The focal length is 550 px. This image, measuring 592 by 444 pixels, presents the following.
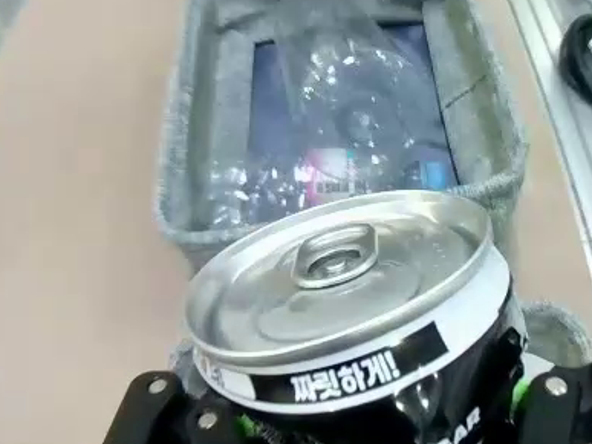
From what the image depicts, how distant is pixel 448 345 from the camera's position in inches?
3.78

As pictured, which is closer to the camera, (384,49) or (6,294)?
(6,294)

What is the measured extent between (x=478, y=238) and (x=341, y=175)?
23.9cm

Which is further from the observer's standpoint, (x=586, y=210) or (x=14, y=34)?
(x=14, y=34)

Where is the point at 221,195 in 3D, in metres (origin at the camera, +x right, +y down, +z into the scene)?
(-0.050, -0.017, 0.365)

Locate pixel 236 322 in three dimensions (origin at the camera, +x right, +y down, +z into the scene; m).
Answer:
(-0.013, 0.021, 0.118)

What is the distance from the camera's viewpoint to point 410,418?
92 mm

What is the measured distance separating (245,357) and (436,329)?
0.037 metres

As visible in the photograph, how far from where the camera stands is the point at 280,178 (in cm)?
36.3

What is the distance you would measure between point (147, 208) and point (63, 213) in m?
0.080

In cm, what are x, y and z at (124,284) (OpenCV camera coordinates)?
(-12.9, 4.7, 40.2)

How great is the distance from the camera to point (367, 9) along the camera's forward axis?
489 millimetres

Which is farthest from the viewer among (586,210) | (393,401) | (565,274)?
(586,210)

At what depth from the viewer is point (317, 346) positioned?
0.323 ft

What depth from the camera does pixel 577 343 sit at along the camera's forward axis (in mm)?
253

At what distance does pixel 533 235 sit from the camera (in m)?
0.370

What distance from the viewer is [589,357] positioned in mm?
243

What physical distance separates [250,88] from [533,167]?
24.6 centimetres

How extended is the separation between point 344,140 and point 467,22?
13.3 cm

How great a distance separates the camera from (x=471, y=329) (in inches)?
3.85

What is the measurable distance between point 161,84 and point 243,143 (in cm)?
13.0

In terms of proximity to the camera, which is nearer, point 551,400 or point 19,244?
point 551,400

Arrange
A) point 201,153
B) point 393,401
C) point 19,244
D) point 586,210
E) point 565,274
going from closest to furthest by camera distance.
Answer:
point 393,401, point 565,274, point 201,153, point 19,244, point 586,210
